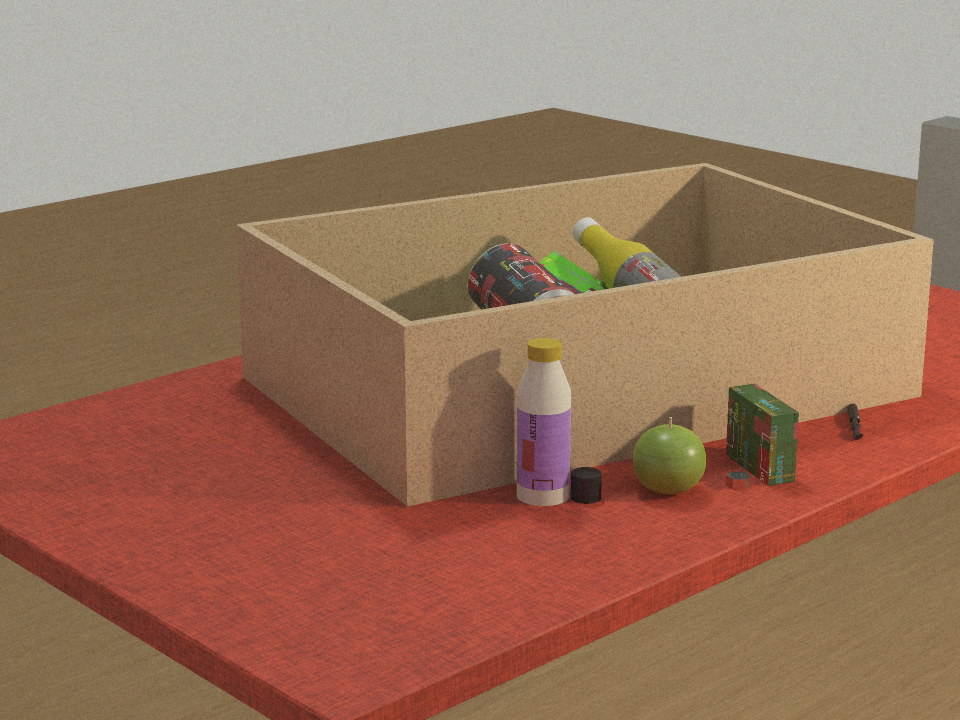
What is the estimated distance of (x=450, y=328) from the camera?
5.343ft

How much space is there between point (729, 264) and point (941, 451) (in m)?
0.468

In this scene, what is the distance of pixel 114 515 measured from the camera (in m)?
1.643

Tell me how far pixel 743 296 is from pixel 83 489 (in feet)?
2.133

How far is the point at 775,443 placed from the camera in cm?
169.1

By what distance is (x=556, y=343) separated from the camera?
163.5 cm

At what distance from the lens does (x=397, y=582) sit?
59.55 inches

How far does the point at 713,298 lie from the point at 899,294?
23.3 centimetres

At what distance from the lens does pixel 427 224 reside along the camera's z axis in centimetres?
203.5

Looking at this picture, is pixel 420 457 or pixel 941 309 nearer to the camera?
pixel 420 457

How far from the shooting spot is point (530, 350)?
1.630 m

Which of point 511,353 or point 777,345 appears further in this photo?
point 777,345

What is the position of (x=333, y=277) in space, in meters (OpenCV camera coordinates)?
(-0.139, -0.078, 1.750)

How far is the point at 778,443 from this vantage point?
1.692 metres

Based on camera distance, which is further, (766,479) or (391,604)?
(766,479)

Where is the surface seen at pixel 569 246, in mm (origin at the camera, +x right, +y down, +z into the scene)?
(104, -131, 2134)

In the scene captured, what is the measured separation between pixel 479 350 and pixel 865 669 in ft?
6.239

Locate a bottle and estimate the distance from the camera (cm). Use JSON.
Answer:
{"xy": [543, 427], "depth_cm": 163.6}
